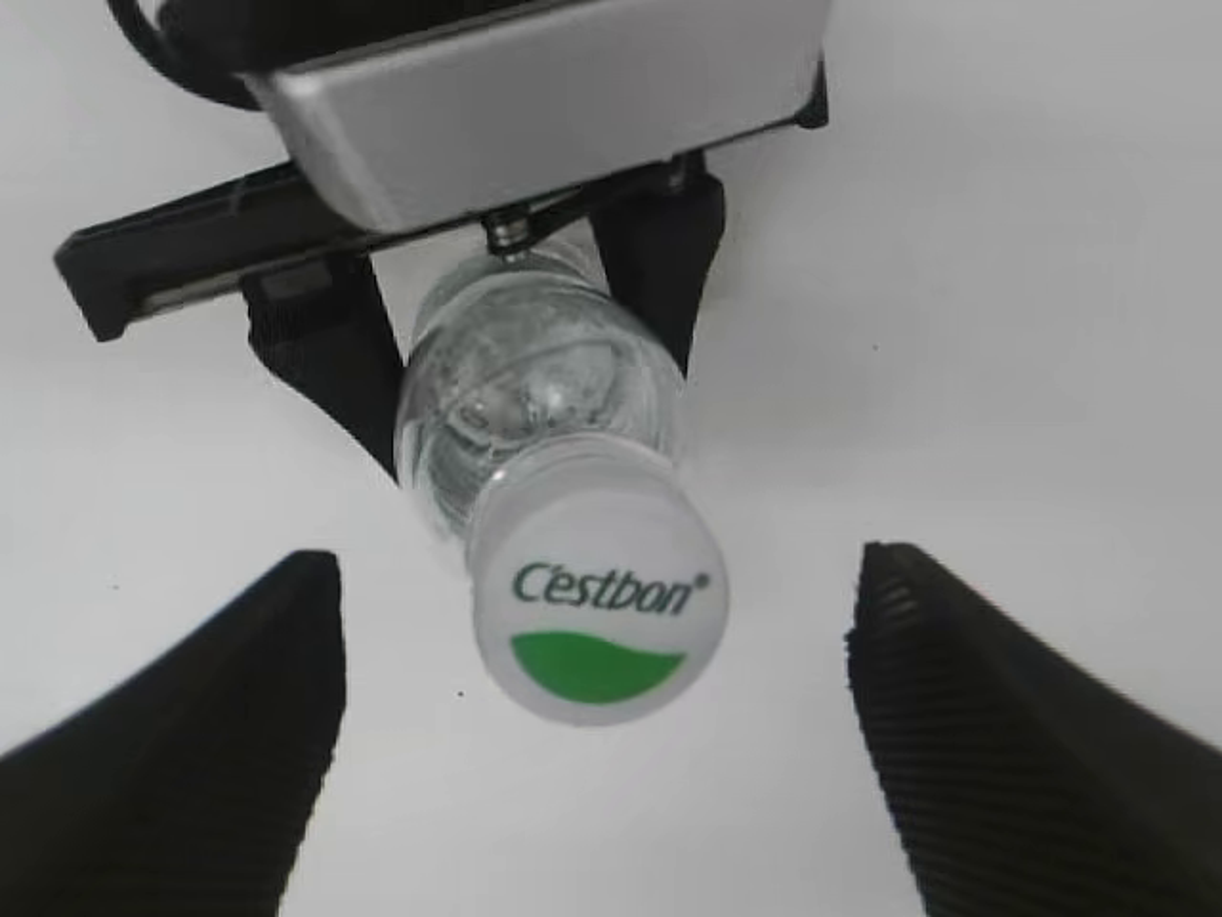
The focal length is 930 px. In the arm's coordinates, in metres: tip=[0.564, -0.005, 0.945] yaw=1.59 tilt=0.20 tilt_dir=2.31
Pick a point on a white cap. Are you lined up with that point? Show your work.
White cap: pixel (596, 604)
Spot straight below the gripper: (606, 620)
Gap right in the picture ≈ -0.003 m
Gap up in the picture ≈ 0.007 m
Picture right, in the arm's axes = (cos(yaw), sin(yaw)) = (cos(1.59), sin(1.59)) = (-0.019, 1.000)
Picture up, in the arm's axes = (-sin(yaw), cos(yaw)) = (-1.000, -0.019)
Move = gap right × picture right + gap up × picture up = -0.003 × (-0.019, 1.000) + 0.007 × (-1.000, -0.019) = (-0.007, -0.003) m
Target = tip + move = (0.564, -0.005) + (-0.007, -0.003) = (0.557, -0.008) m
Length of the move = √((-0.007)² + (-0.003)²) = 0.008 m
Lined up (within 0.02 m)? 0.008 < 0.02, so yes
